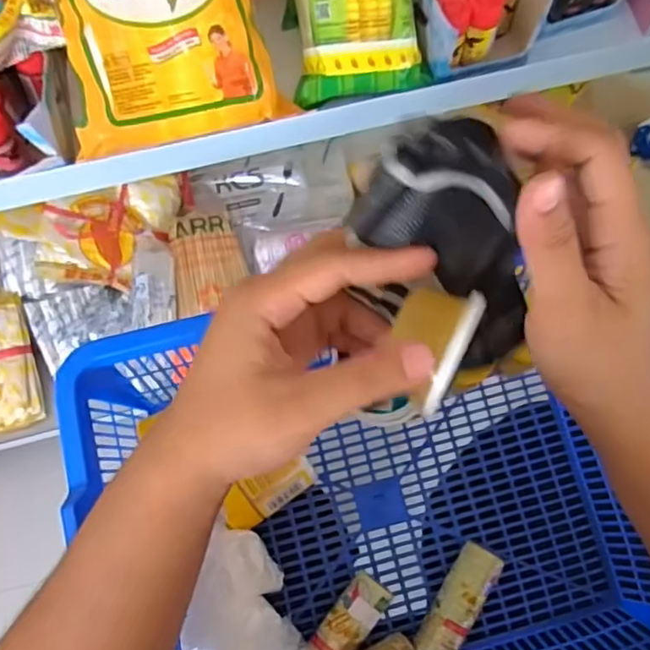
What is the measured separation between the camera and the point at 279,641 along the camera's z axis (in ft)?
1.158

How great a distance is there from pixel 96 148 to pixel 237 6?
125 millimetres

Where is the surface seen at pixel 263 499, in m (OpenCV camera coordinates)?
(-0.038, 0.112, 0.383)

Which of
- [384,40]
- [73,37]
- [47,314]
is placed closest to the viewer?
[73,37]

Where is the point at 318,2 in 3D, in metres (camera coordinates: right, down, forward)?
(-0.003, -0.206, 0.417)

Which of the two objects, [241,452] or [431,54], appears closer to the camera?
[241,452]

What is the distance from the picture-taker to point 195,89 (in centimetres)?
39.9

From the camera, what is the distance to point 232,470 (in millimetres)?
251

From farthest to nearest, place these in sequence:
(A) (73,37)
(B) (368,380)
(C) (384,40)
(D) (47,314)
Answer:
(D) (47,314)
(C) (384,40)
(A) (73,37)
(B) (368,380)

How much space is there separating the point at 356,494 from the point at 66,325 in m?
0.526

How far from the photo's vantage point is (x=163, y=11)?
14.75 inches

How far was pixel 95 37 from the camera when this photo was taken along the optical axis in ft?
1.227

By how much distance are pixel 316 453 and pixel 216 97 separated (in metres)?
0.244

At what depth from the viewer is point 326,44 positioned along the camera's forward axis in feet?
1.404

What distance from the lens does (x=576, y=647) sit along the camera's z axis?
0.362 m

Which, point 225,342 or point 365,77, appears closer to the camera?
point 225,342

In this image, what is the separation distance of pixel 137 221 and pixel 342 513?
1.763 ft

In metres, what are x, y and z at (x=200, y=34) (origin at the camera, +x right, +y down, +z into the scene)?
(-0.072, -0.170, 0.384)

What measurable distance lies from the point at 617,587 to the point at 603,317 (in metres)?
0.260

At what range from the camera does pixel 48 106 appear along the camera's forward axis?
0.408 meters

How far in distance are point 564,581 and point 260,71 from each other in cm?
39.5

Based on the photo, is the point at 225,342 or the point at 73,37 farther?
the point at 73,37

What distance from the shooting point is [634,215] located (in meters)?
0.244
